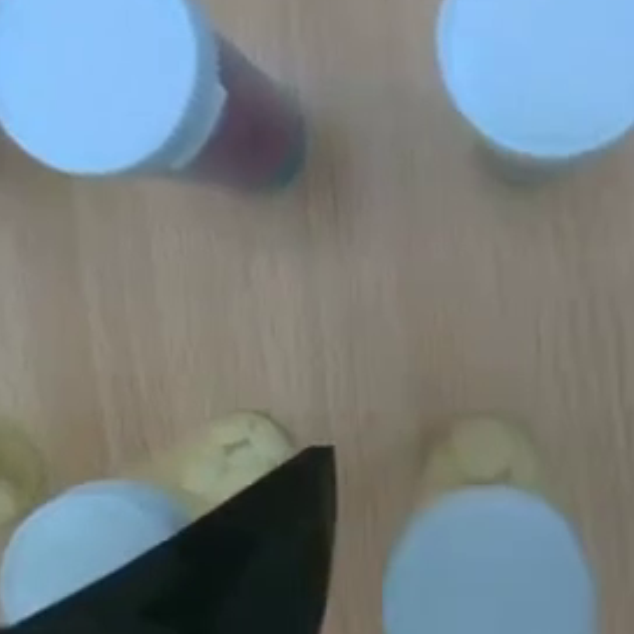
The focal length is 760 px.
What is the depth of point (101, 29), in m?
0.09
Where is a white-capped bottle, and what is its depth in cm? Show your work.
Position in the image: (478, 590)
Opposite edges: (388, 562), (588, 562)
Apparent size = 588 - 388 = 200 px
Physical size: about 2.4 cm
Depth = focal length * physical size / apparent size = 760 * 2.4 / 200 = 9.1 cm
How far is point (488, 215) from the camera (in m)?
0.15
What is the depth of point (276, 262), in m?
0.15
